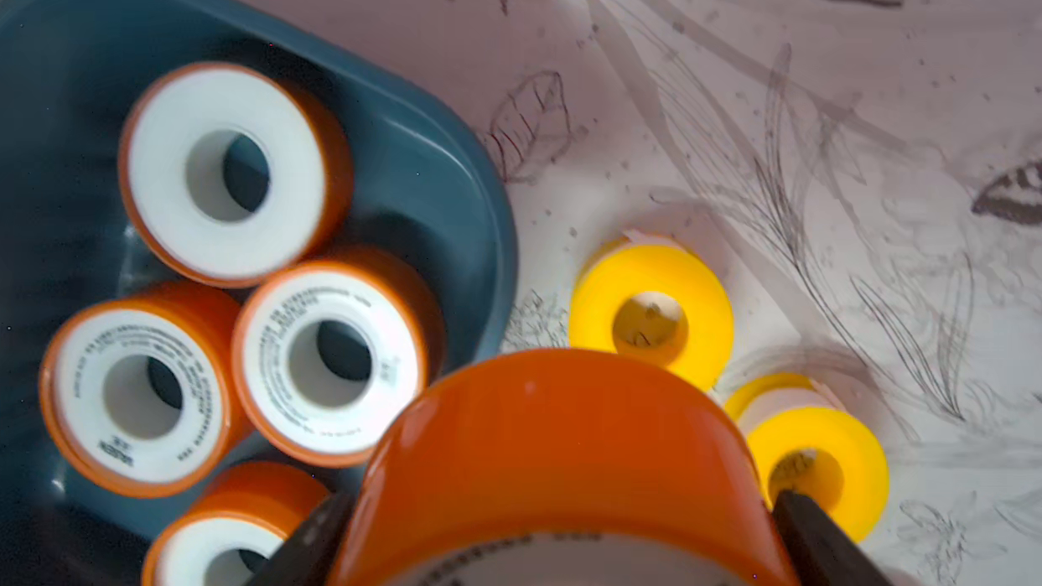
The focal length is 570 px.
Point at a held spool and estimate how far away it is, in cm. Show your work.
Position in the image: (557, 438)
Endpoints: (344, 535), (779, 535)
Size in pixels = 779 - 344 = 435 px
True size ≈ 5.0 cm
Depth = focal length * true size / size in pixels = 570 * 5.0 / 435 = 6.6 cm
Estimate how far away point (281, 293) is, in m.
0.176
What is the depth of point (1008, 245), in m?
0.216
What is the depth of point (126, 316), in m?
0.186
